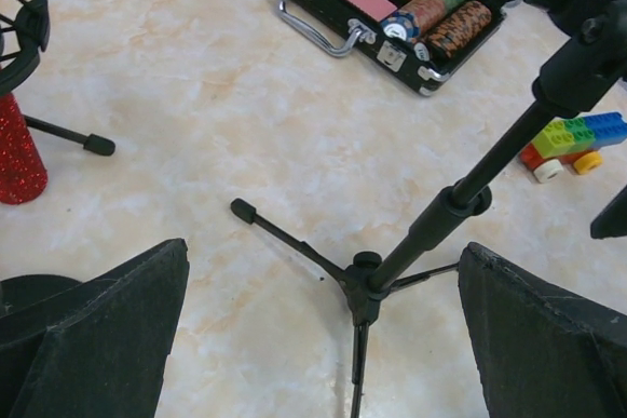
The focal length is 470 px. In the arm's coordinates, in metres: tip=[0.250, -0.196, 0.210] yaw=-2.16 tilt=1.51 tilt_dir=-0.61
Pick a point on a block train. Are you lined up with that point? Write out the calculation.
Block train: at (574, 142)
Spot straight below the gripper: (240, 396)
Error right in the picture ~ 0.308 m
Error up in the picture ~ 0.249 m
Picture right, in the arm's axes = (cos(yaw), sin(yaw)) = (cos(-2.16), sin(-2.16)) = (-0.556, -0.831)
Picture up, in the arm's axes = (-sin(yaw), cos(yaw)) = (0.831, -0.556)
Move = error right * picture right + error up * picture up = 0.308 * (-0.556, -0.831) + 0.249 * (0.831, -0.556) = (0.036, -0.394) m
New position = tip + move = (0.250, -0.196) + (0.036, -0.394) = (0.286, -0.590) m
Length of the move = sqrt(0.036**2 + (-0.394)**2) = 0.396 m
Lined up (within 0.02 m)? 0.396 >= 0.02, so no
